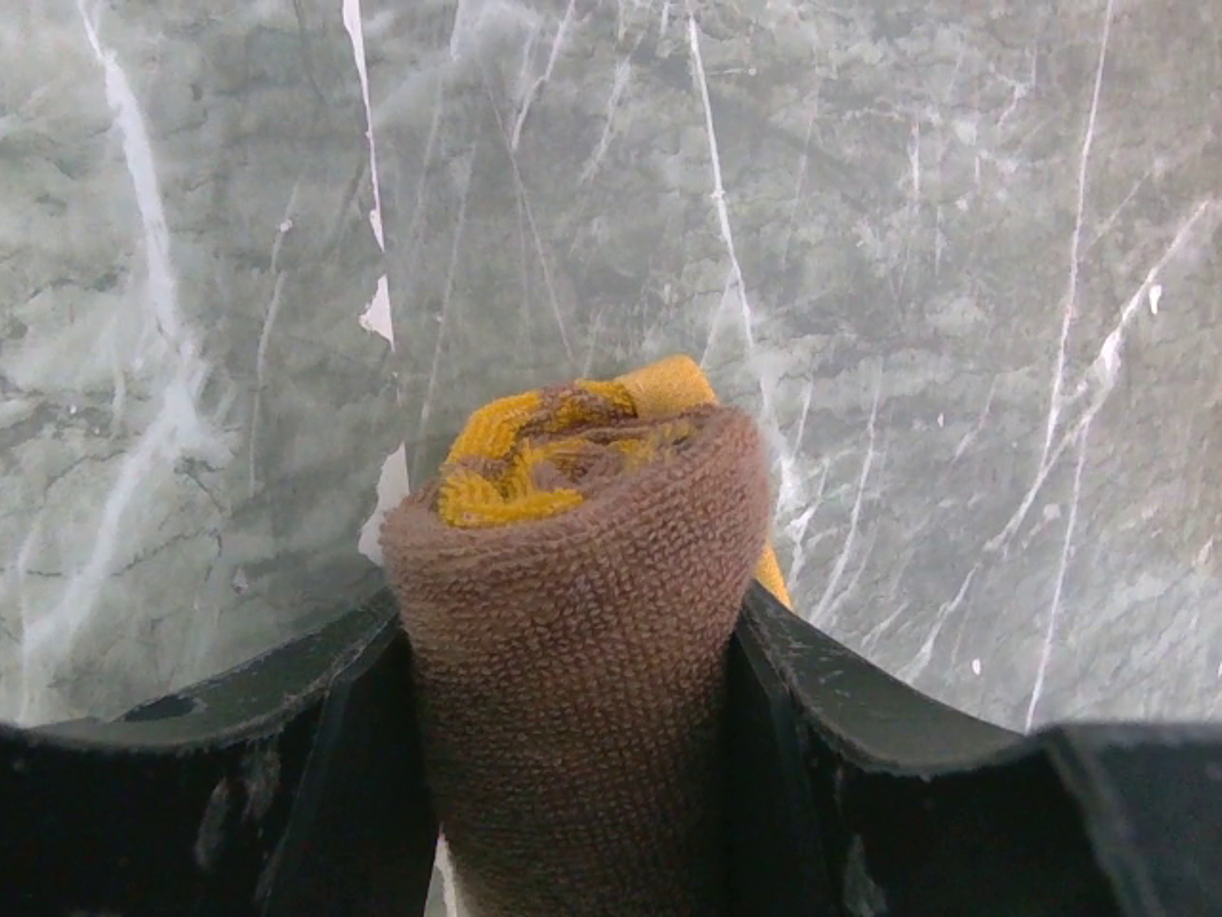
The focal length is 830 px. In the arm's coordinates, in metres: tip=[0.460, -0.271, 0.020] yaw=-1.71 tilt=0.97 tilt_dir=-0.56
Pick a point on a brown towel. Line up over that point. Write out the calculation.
Brown towel: at (573, 545)
Spot straight below the gripper: (545, 549)
Gap right in the picture: about -0.025 m, ignoring height (the point only appears right of the landing spot because of the viewpoint)
Gap up in the picture: about 0.010 m
Picture right, in the arm's axes = (cos(yaw), sin(yaw)) = (cos(-1.71), sin(-1.71)) = (-0.139, -0.990)
Picture up, in the arm's axes = (-sin(yaw), cos(yaw)) = (0.990, -0.139)
Move = gap right * picture right + gap up * picture up = -0.025 * (-0.139, -0.990) + 0.010 * (0.990, -0.139) = (0.013, 0.023) m
Target = tip + move = (0.460, -0.271) + (0.013, 0.023) = (0.473, -0.248) m
Distance to move = sqrt(0.013^2 + 0.023^2) = 0.026 m
Lined up to begin with (within 0.02 m)? 0.026 >= 0.02, so no
